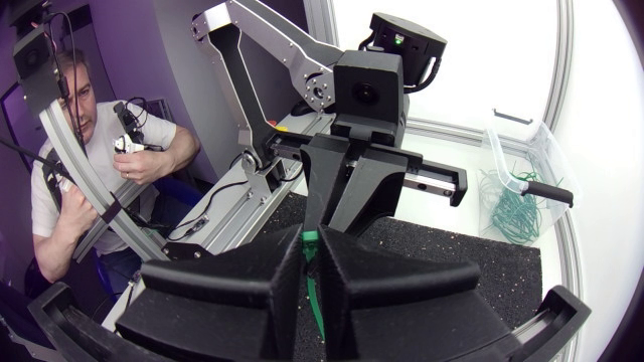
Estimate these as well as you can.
sensor-to-point (186,78) distance (centimeters) = 119.0
camera depth of point (456,38) (centimeters) = 44.7
distance camera to point (210,77) (centimeters) = 134.3
distant one of point (178,20), point (199,238) = point (178,20)
range point (186,78) to point (199,238) (centimeters) = 115.3
measured depth of point (299,342) (centimeters) = 26.8
straight-line distance point (299,342) to point (369,140) (centimeters) = 30.5
